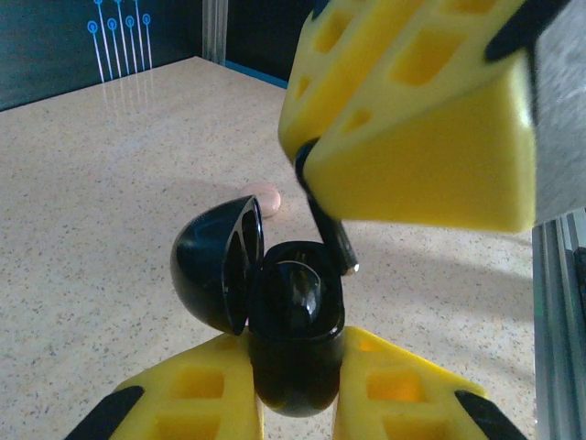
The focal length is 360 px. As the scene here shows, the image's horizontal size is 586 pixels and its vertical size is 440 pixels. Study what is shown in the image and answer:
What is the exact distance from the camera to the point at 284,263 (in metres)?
0.07

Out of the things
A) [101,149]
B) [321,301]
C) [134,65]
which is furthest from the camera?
[134,65]

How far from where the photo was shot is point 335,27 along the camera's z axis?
0.08 m

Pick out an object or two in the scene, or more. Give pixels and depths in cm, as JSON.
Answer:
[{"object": "speckled tabletop", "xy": [109, 165], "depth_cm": 43.7}, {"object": "black charging case", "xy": [295, 329], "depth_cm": 6.7}]

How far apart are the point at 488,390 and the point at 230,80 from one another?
65.5 cm

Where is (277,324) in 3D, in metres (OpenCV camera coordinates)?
(-0.003, 0.020, 0.068)

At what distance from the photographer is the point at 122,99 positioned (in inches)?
22.51

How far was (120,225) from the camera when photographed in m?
0.36

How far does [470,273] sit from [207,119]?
1.424ft

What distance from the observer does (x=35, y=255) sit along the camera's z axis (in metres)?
0.32

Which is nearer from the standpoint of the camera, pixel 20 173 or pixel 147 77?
pixel 20 173

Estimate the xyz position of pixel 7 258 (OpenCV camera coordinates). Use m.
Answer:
(-0.253, 0.035, 0.312)

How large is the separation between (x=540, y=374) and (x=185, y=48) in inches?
31.36

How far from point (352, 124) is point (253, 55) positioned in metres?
0.80

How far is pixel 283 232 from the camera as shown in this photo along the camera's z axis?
39.7 cm

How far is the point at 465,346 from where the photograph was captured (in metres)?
0.32

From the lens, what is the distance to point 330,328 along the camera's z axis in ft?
0.22

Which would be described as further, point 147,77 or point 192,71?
point 192,71
